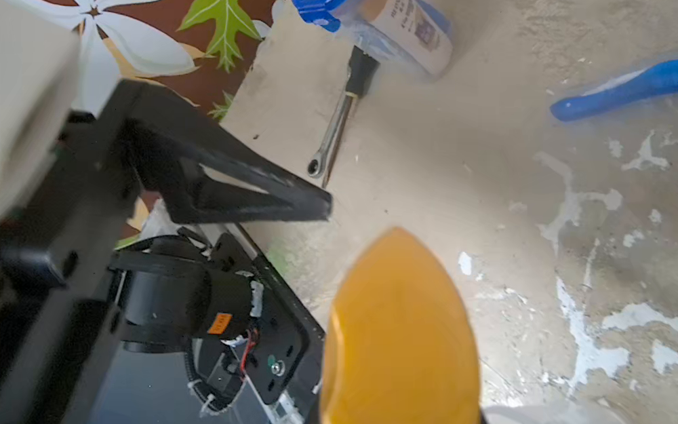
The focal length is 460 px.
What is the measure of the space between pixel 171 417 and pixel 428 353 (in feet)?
1.910

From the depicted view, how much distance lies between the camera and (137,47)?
631 mm

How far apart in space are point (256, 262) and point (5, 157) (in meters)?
0.466

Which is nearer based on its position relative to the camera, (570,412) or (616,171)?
(570,412)

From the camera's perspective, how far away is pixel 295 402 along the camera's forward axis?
0.456m

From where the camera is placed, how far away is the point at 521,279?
33.1 centimetres

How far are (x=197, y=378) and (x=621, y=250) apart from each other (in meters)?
0.445

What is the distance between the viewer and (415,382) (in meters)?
0.068

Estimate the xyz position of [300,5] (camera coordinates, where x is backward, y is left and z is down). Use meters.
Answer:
(-0.346, 0.029, -0.152)

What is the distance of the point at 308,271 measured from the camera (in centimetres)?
48.9

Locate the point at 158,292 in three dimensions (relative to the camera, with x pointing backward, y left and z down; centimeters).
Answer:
(-42.9, 15.3, 6.0)

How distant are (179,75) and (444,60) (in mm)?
431

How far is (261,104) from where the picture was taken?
62.3cm

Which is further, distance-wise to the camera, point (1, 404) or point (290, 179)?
point (290, 179)

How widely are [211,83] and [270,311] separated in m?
0.372

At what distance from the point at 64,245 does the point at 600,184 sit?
307mm

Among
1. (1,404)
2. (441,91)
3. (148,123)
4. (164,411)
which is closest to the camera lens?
(1,404)

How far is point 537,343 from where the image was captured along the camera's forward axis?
0.316 meters

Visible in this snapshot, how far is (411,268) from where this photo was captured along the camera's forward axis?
0.249 feet

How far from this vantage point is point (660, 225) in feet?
0.898

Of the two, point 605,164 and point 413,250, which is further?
point 605,164

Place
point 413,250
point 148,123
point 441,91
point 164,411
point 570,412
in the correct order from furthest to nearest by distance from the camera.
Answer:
point 164,411
point 441,91
point 570,412
point 148,123
point 413,250

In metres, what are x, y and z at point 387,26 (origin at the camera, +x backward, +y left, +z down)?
(-0.357, -0.041, -0.142)
